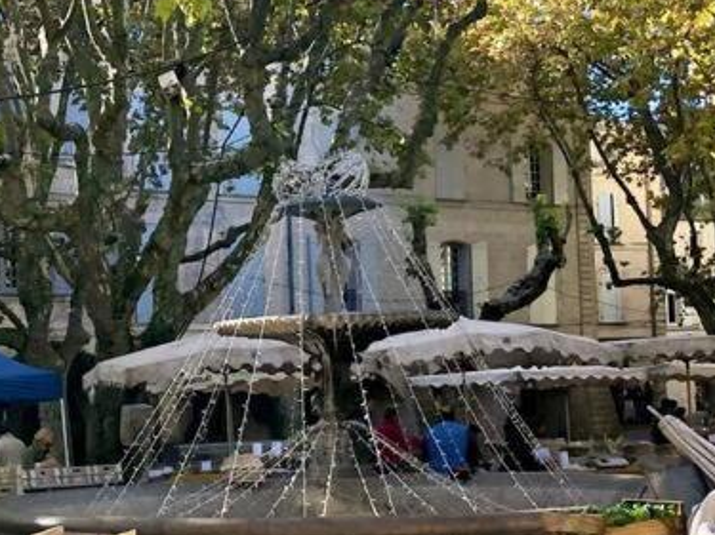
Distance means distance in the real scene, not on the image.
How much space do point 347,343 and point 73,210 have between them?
5.59 metres

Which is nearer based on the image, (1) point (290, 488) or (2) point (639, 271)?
(1) point (290, 488)

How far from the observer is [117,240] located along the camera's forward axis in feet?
64.8

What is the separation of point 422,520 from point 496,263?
30750mm

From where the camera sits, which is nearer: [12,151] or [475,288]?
[12,151]

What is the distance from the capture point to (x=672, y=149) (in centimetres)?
2956

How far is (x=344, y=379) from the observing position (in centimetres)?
1376

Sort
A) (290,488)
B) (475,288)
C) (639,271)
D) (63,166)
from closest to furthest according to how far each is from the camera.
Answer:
1. (290,488)
2. (63,166)
3. (475,288)
4. (639,271)

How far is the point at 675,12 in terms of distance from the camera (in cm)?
2382

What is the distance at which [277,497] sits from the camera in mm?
12886

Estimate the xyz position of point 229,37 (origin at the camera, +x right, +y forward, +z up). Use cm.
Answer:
(-137, 1646, 247)

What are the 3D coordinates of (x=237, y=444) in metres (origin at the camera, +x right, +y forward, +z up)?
(-1.31, 16.68, -1.94)

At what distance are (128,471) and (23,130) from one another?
171 inches

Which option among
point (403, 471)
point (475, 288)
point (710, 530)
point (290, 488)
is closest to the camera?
point (710, 530)

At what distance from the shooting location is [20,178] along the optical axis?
16.9 meters

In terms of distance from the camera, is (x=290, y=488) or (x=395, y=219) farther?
(x=395, y=219)

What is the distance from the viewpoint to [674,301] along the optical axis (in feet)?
153

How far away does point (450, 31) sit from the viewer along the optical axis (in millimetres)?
17997

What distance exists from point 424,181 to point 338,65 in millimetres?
15625

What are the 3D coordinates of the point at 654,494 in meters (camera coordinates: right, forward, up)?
(2.53, 13.60, -1.96)

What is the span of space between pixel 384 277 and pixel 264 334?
21.3 metres

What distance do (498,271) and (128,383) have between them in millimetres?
24633

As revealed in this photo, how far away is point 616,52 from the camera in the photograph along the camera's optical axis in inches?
1072
